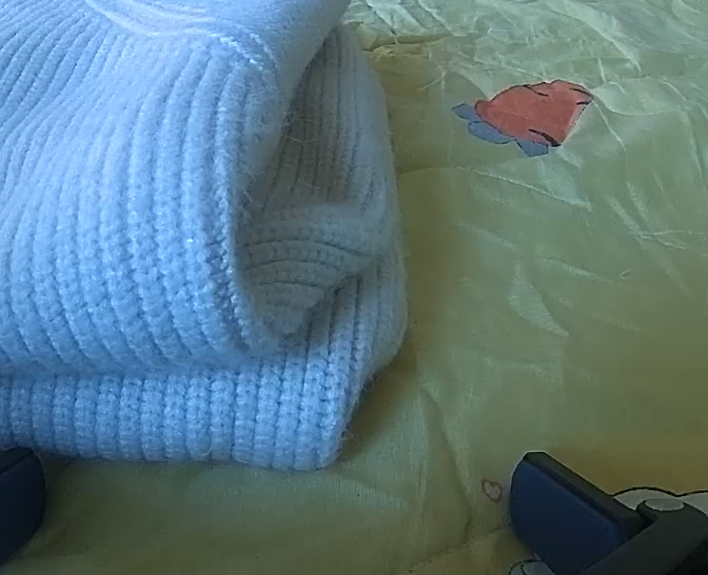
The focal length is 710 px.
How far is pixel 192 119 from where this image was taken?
117 mm

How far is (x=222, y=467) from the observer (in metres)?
0.136

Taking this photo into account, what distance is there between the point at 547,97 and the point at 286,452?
0.235m

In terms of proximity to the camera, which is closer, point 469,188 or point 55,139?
point 55,139

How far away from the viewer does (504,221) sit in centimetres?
21.9

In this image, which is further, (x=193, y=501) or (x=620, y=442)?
(x=620, y=442)

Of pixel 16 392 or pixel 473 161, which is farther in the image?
pixel 473 161

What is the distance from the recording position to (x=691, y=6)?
0.522 m

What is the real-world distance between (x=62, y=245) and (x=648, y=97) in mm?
302

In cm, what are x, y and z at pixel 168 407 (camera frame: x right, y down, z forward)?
(-3.4, 2.2, 12.8)

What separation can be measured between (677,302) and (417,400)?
0.304 ft

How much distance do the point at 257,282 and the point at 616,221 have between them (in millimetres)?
152

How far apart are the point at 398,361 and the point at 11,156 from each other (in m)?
0.099

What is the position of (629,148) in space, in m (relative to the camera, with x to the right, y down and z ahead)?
(0.113, -0.056, 0.270)

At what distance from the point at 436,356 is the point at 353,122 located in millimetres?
61

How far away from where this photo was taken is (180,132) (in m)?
0.115

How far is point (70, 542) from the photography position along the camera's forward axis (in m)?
0.119

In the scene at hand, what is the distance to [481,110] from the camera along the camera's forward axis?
0.937 feet

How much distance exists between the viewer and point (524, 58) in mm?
353

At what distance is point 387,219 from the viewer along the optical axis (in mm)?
153

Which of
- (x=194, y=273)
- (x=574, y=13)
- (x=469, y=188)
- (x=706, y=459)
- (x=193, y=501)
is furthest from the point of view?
(x=574, y=13)

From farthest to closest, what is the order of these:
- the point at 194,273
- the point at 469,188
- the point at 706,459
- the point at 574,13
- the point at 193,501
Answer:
the point at 574,13 > the point at 469,188 > the point at 706,459 > the point at 193,501 > the point at 194,273

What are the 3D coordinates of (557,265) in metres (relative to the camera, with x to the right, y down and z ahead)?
(0.060, -0.007, 0.203)
